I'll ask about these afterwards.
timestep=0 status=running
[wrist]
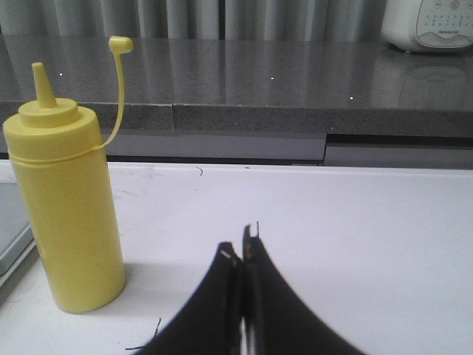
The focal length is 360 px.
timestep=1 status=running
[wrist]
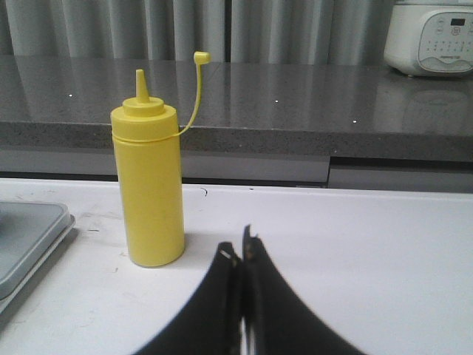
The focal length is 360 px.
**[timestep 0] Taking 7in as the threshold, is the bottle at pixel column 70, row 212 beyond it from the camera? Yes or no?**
Yes.

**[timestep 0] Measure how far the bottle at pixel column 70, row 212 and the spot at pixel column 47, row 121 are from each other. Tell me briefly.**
Roughly 2.6in in a straight line.

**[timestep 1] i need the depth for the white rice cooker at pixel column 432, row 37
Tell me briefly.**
Looks like 30.2in.

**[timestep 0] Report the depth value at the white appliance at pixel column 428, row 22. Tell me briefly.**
30.0in from the camera.

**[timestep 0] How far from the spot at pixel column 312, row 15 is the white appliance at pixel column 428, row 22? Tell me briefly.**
Straight line: 13.1in.

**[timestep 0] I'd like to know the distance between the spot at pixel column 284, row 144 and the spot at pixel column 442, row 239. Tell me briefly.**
Somewhere around 9.4in.

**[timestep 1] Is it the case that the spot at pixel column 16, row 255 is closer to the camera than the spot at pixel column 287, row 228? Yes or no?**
Yes.

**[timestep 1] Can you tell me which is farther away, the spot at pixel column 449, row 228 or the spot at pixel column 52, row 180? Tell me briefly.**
The spot at pixel column 52, row 180 is the farther one.

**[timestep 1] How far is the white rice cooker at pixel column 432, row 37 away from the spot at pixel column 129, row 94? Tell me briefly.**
Straight line: 24.9in.

